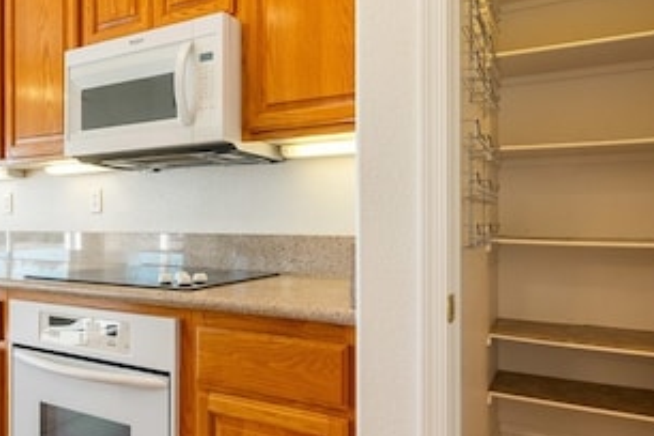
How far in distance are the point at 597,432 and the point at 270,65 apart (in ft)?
6.83

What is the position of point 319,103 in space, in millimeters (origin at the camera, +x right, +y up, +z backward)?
(-34, 348, -1640)

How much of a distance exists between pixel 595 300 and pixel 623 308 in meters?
0.11

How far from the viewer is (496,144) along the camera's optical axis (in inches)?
97.0

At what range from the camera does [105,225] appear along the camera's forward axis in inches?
94.3

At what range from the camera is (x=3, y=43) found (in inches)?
86.6

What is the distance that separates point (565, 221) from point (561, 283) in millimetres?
280

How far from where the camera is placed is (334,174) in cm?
196

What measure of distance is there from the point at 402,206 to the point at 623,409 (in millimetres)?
1576

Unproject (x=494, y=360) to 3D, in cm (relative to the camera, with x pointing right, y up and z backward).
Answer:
(75, -65, -253)

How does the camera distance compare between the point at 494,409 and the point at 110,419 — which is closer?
the point at 110,419

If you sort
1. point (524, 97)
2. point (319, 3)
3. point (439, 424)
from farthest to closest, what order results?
point (524, 97) > point (319, 3) > point (439, 424)

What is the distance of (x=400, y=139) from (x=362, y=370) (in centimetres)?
50

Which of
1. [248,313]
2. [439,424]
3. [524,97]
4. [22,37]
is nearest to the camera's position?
[439,424]

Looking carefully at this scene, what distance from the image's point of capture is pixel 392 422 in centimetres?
113

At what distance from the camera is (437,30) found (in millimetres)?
1104

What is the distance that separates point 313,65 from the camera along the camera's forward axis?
1.64 meters

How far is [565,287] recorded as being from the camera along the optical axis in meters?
2.52

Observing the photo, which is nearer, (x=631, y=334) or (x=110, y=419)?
(x=110, y=419)

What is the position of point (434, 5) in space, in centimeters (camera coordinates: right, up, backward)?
(21, 43, -110)

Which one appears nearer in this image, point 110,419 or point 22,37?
point 110,419

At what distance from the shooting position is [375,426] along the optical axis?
45.1 inches

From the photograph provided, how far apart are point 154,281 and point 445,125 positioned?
105cm
